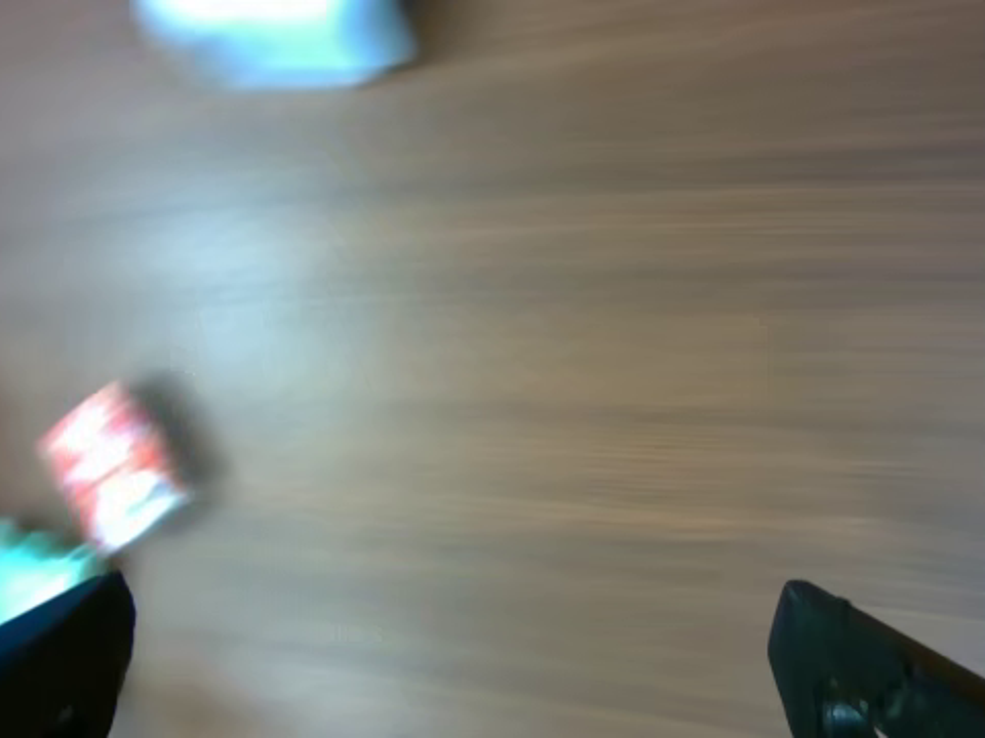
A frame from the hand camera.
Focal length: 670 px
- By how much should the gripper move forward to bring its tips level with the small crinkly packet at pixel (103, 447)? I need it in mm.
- 216mm.
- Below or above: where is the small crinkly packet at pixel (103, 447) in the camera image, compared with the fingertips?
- Above.
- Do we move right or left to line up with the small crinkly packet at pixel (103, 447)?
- Left.
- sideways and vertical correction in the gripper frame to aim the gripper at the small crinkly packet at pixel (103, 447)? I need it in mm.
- Left 178mm / down 106mm.
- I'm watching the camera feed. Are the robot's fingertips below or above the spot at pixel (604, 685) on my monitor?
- Above.
